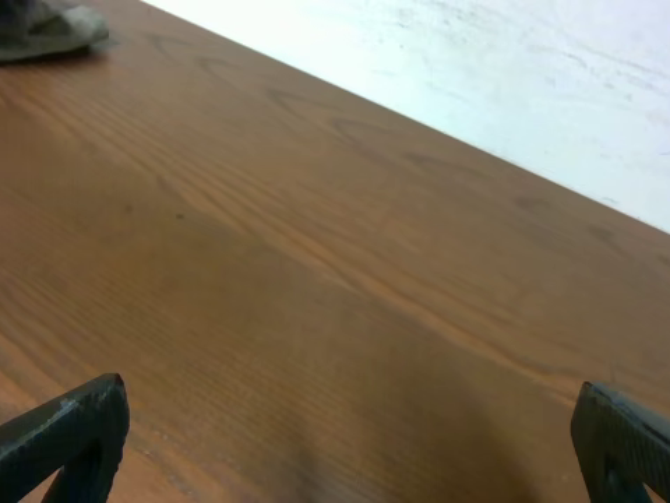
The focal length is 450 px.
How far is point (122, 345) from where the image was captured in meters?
0.265

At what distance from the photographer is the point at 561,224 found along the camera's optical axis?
19.32 inches

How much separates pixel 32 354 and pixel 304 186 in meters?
0.254

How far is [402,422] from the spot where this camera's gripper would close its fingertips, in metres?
0.189

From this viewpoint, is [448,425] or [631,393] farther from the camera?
[631,393]

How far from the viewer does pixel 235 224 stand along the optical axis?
36.7 centimetres

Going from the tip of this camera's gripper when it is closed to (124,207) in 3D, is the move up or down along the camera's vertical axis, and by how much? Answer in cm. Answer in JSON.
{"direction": "up", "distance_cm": 6.8}

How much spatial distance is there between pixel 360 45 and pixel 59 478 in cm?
59.9

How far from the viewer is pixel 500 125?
560 millimetres

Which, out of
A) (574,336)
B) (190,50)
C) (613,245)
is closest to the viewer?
(574,336)

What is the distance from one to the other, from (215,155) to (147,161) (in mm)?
61

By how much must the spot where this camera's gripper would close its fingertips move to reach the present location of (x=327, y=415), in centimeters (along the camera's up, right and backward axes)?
(-6.0, -0.7, -16.6)

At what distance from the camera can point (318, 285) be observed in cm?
33.7

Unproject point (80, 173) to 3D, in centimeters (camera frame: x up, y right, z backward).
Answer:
(6.3, -20.5, -37.0)

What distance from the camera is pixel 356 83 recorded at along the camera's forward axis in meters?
0.618

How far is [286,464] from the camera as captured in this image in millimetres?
235

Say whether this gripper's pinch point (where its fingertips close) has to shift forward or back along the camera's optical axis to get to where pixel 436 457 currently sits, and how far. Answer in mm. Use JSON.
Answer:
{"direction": "forward", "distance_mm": 161}

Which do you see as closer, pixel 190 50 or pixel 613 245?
pixel 613 245

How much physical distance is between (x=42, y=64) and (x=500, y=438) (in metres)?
0.560

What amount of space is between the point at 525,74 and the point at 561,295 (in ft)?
0.904

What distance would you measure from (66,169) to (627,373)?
1.549ft

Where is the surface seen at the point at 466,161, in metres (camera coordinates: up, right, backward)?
(0.111, 0.163, -0.552)

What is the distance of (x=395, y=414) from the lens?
0.891 ft

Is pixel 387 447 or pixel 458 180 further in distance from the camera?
pixel 458 180

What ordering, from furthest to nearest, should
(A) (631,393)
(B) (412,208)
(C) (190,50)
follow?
(C) (190,50), (B) (412,208), (A) (631,393)

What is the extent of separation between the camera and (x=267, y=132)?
1.613 ft

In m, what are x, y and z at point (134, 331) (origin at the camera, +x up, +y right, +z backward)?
(-0.048, -0.119, -0.273)
